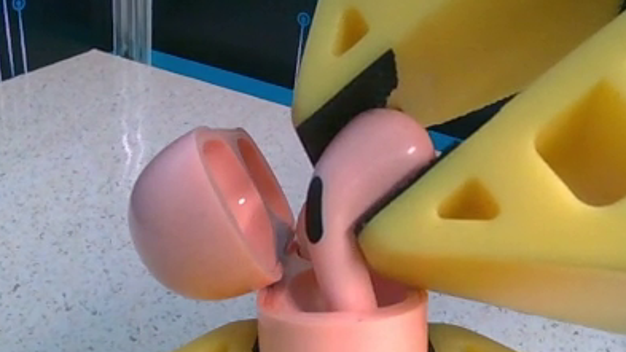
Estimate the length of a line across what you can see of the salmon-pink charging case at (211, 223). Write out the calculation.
Actual span ≈ 2.0 cm
Endpoints: (171, 143), (246, 294)
Apparent span = √((246 - 171)² + (294 - 143)²) = 169 px
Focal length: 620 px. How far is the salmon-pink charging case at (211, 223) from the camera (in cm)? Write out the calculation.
Depth = focal length × actual span / apparent span = 620 × 2.0 / 169 = 7.3 cm
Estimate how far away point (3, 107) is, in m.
0.653
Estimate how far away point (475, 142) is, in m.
0.066
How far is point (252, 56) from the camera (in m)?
0.829
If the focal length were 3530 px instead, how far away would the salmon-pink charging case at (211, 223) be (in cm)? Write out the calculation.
Depth = focal length × actual span / apparent span = 3530 × 2.0 / 169 = 41.8 cm
